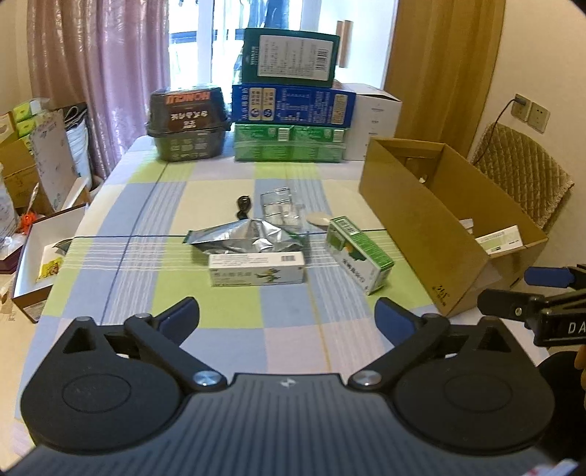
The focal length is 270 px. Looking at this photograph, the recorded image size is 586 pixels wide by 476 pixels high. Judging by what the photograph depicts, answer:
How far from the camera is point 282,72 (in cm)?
50.3

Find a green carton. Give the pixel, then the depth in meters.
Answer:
(361, 255), 0.362 meters

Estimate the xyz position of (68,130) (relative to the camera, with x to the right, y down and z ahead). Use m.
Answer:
(-1.121, -0.526, 0.986)

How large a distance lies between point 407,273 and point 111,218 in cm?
53.6

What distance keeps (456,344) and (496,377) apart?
2.7cm

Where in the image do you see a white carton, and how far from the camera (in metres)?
(256,269), 0.350 metres

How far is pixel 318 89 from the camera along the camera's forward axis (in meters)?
0.534

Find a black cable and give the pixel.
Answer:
(244, 205)

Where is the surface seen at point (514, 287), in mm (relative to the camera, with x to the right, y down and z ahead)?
(428, 101, 376)

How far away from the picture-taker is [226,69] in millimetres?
1655

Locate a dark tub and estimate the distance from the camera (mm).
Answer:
(187, 125), 540 mm

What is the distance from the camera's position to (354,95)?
551 mm

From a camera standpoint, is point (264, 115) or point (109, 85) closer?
point (264, 115)

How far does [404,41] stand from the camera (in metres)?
0.625

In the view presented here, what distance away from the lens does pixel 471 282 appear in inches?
11.25

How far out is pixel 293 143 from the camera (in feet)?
1.998

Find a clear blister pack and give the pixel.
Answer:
(280, 209)

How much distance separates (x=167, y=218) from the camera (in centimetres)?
45.5

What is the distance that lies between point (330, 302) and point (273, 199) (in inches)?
8.37

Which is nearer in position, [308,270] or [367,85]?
[308,270]

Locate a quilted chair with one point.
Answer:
(524, 176)

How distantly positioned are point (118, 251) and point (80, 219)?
1.740 feet

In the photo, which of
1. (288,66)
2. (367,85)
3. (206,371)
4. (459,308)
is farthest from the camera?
(367,85)
